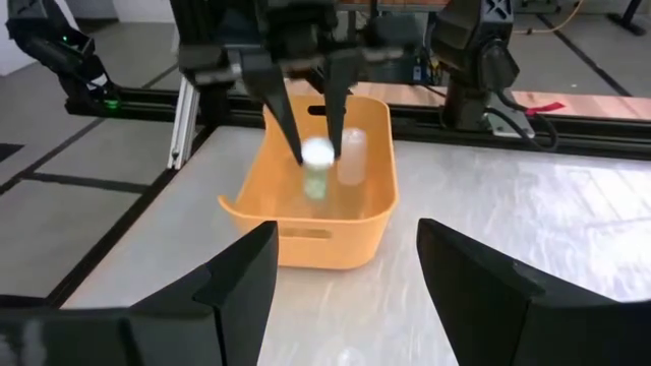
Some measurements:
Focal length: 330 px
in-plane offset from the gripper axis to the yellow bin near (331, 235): left 0.5 centimetres, down 7.2 centimetres
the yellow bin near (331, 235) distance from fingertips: 14.7 centimetres
